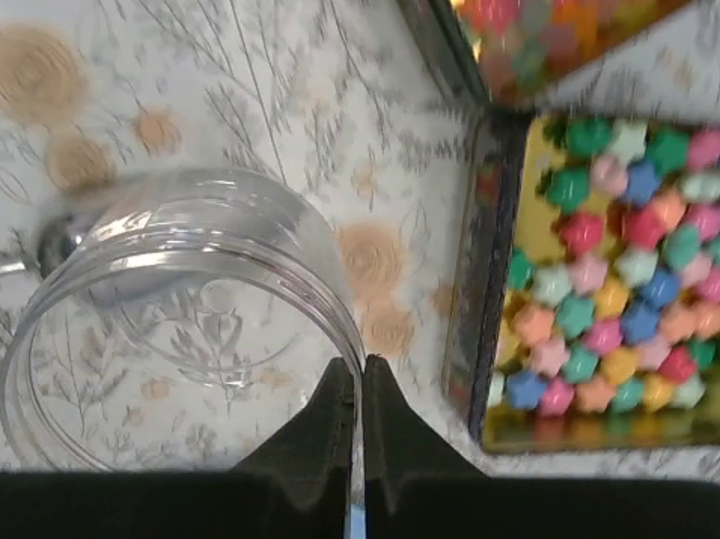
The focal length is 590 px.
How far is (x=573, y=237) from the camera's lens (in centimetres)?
31.2

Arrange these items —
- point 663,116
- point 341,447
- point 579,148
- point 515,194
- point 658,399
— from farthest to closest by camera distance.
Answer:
point 658,399 > point 663,116 > point 579,148 > point 515,194 > point 341,447

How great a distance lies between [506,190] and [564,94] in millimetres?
80

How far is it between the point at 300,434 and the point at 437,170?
0.23 metres

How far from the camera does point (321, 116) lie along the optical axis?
28.8 cm

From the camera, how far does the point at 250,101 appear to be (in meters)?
0.28

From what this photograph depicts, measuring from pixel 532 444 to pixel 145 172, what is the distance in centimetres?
24.0

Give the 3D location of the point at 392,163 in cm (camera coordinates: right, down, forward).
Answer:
(1.6, -5.3, 30.0)

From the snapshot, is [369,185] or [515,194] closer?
[515,194]

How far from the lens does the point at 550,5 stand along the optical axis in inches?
11.03

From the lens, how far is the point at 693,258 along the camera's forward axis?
1.067 ft

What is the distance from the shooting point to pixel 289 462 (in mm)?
81

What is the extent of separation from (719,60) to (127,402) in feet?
1.20

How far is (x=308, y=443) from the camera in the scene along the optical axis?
3.47 inches

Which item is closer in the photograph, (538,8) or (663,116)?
(538,8)

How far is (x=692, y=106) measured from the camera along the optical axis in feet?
1.06

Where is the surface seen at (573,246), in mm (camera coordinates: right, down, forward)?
(114, -12, 315)

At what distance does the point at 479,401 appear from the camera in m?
0.29

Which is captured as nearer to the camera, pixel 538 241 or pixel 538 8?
pixel 538 8

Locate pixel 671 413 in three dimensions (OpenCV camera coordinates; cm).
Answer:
(19.1, 8.8, 35.5)

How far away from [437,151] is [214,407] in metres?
0.18

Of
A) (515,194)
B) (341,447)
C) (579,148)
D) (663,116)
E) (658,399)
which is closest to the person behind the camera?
(341,447)

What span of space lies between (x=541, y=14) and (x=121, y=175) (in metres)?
0.21
